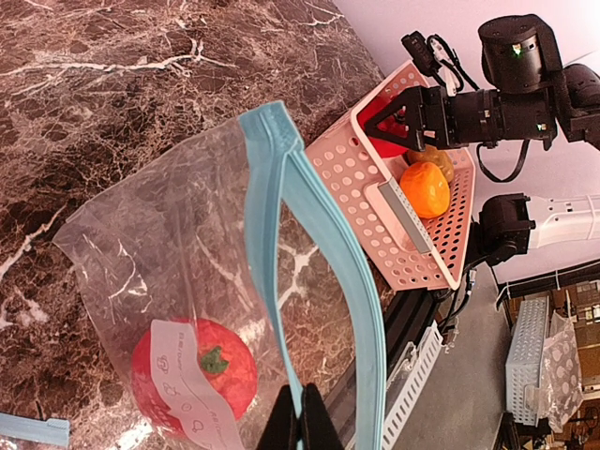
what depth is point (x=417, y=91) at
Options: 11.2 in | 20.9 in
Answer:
11.2 in
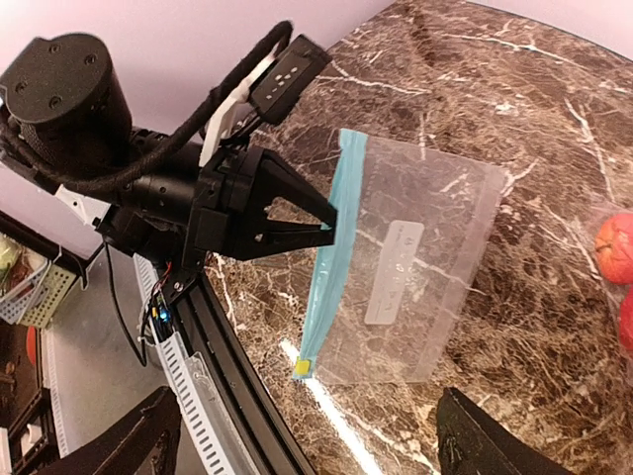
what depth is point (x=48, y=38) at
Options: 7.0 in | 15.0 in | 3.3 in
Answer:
15.0 in
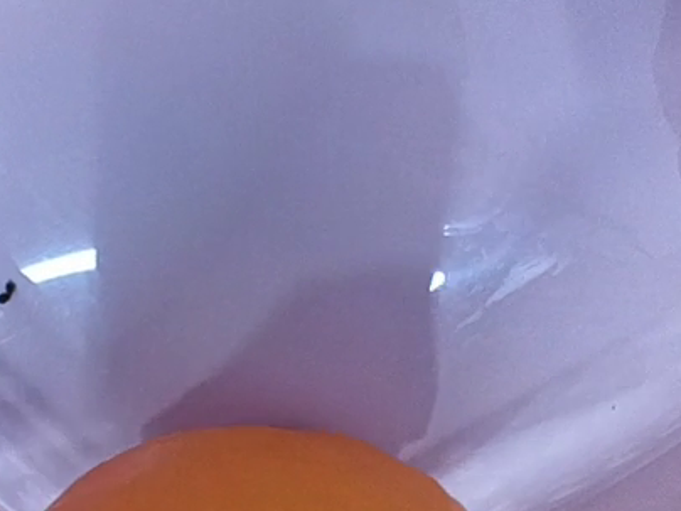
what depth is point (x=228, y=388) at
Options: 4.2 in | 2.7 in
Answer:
4.2 in
